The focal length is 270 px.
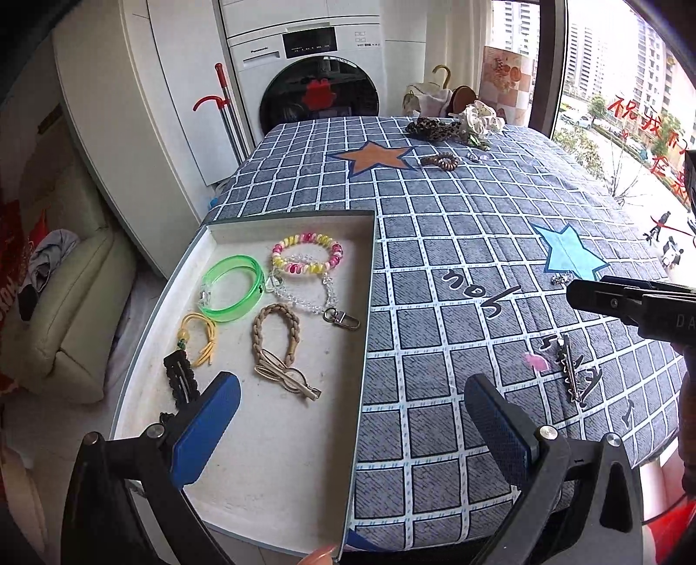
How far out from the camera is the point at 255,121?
2.747 ft

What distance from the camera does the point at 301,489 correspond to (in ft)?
0.49

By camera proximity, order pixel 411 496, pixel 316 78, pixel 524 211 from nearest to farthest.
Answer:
pixel 411 496 → pixel 524 211 → pixel 316 78

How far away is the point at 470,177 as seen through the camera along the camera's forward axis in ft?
1.16

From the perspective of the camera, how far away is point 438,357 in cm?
20.0

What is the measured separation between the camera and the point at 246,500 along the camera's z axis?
0.14 metres

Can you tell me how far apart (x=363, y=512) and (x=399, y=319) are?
15.6cm

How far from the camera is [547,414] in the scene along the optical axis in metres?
0.16

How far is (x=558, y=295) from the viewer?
21.8cm

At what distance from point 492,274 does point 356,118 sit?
0.54m

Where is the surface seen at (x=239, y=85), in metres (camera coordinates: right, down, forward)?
(-0.416, -0.789, 0.700)

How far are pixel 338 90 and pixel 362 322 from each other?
3.358 feet

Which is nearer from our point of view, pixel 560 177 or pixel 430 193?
pixel 430 193

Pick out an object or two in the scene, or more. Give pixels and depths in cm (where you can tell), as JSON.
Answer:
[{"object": "shallow tray", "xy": [335, 377], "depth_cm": 19.7}, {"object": "green bangle", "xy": [233, 289]}, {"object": "braided brown bracelet", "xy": [276, 330]}, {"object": "sofa", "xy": [65, 304]}, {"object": "pink-and-yellow coil bracelet", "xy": [307, 261]}, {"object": "washing machine", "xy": [313, 70], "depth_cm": 73.1}]

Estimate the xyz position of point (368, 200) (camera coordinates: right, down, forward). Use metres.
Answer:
(0.023, -0.124, 0.329)

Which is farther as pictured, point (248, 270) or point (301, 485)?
point (248, 270)

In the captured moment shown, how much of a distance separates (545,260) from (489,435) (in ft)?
0.84

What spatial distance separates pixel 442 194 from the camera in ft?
1.08
